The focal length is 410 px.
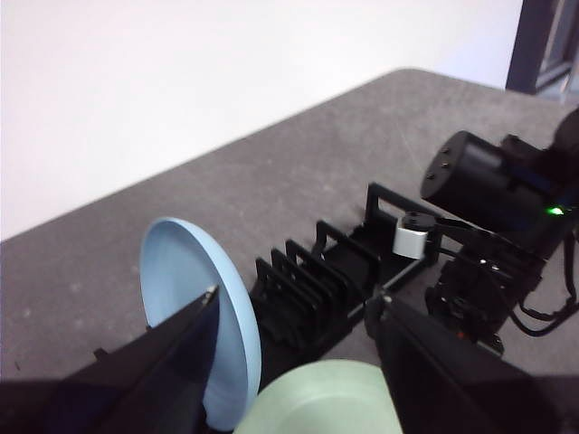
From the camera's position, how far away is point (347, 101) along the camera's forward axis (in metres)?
1.032

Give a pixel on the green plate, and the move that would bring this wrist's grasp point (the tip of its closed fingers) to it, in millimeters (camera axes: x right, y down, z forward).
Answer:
(326, 398), offset (30, 158, 304)

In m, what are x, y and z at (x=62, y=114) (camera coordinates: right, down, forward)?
(-0.387, -0.171, 0.684)

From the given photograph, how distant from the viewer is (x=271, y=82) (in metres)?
0.928

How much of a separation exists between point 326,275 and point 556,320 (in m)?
0.258

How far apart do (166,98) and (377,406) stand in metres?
0.651

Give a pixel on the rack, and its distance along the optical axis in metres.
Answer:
[335, 272], 0.465 metres

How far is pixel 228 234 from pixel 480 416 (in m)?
0.609

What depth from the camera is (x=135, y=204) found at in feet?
2.478

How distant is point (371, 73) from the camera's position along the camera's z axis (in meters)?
1.122

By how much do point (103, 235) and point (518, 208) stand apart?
61.7 cm

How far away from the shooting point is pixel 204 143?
2.892 ft

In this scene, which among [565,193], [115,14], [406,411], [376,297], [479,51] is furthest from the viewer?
[479,51]

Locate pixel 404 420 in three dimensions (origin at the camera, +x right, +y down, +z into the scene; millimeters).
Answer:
(28, 52, 105)

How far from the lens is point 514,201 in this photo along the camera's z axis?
1.072 feet

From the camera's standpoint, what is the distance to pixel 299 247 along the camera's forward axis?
0.503m

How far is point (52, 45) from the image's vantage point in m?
0.637

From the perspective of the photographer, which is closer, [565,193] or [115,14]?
[565,193]

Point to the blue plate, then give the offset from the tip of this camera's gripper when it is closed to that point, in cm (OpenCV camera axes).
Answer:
(182,281), offset (-12.3, 3.9, 31.6)

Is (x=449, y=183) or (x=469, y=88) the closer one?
(x=449, y=183)
